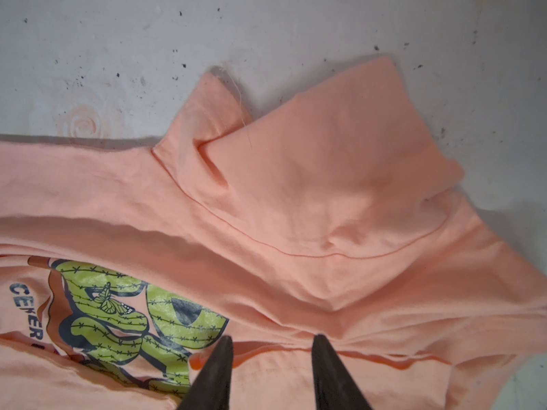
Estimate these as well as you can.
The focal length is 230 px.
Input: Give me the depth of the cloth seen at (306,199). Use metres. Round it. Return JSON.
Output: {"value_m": 0.16}
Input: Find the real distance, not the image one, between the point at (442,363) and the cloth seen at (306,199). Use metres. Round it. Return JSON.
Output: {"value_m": 0.15}
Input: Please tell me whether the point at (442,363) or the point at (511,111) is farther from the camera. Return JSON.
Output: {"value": "point at (442,363)"}
